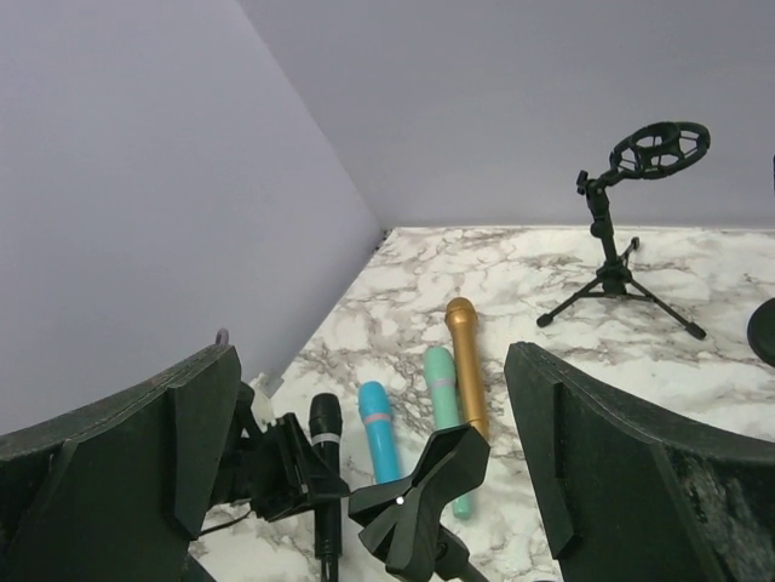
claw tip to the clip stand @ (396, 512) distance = 12 cm
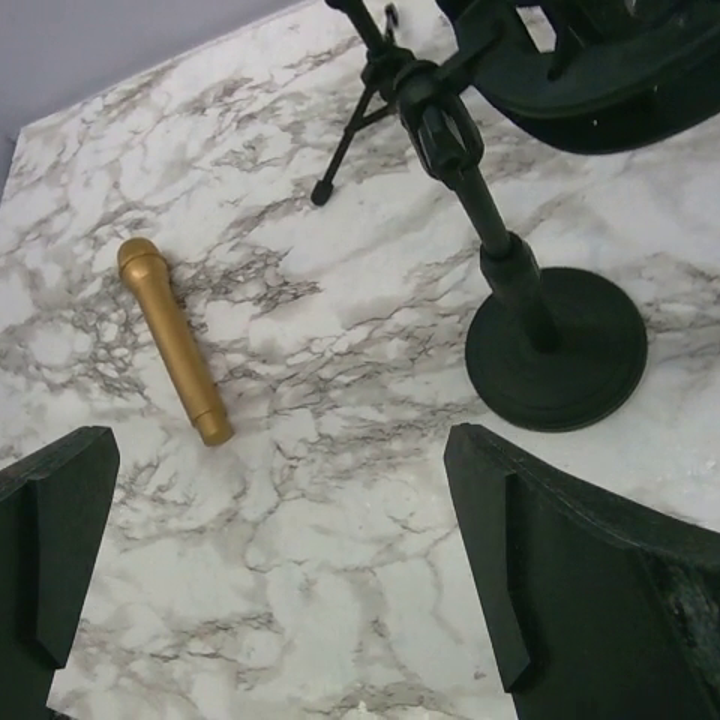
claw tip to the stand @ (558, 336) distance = 27 cm
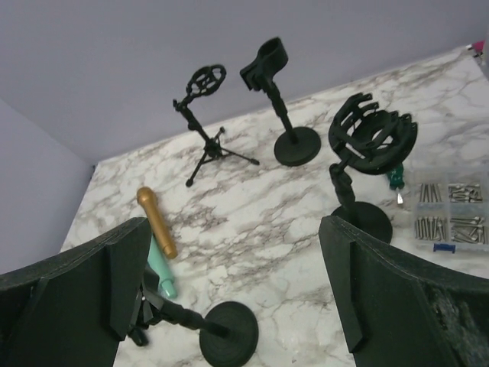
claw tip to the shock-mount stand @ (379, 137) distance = 25 cm
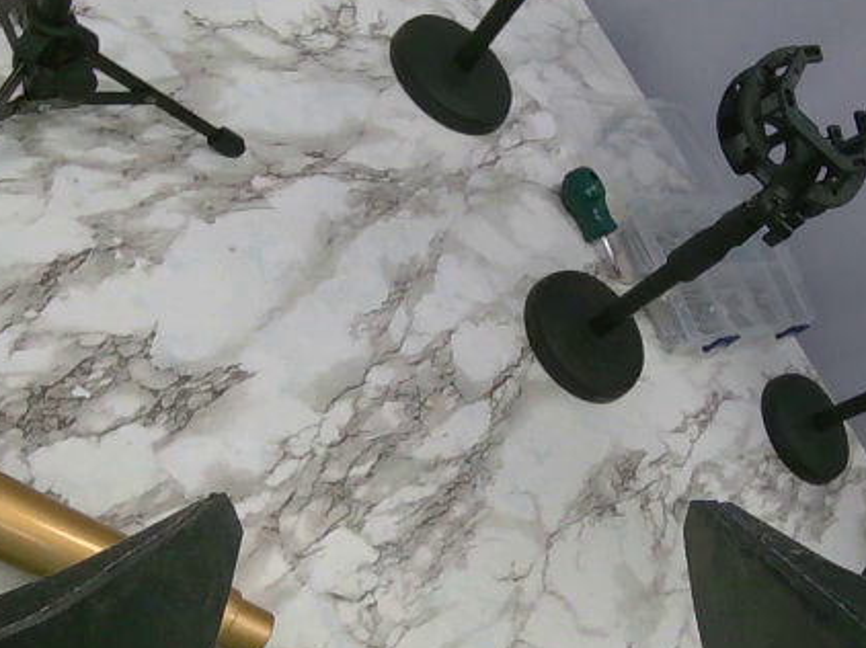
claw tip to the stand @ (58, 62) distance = 38 cm
